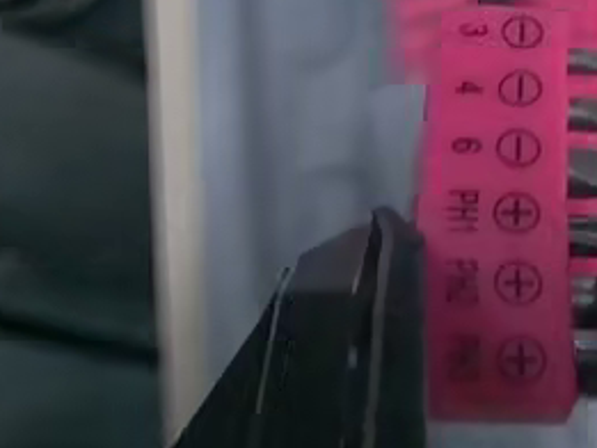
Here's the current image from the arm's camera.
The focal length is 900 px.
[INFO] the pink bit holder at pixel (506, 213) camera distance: 9.5 cm
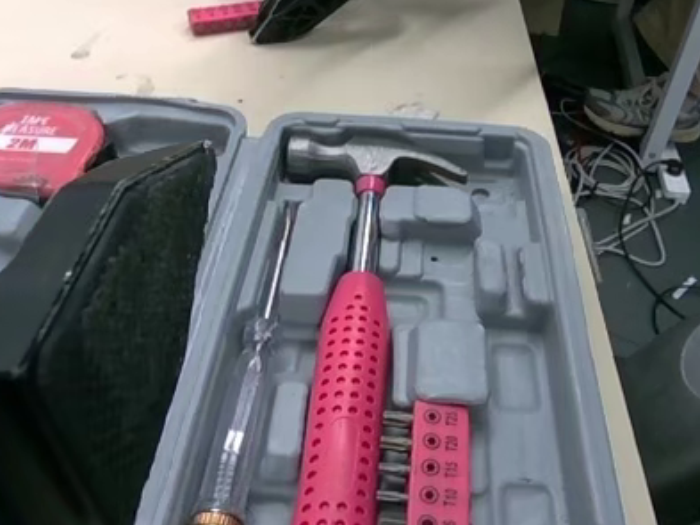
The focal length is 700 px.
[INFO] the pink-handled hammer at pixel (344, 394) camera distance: 20.9 cm
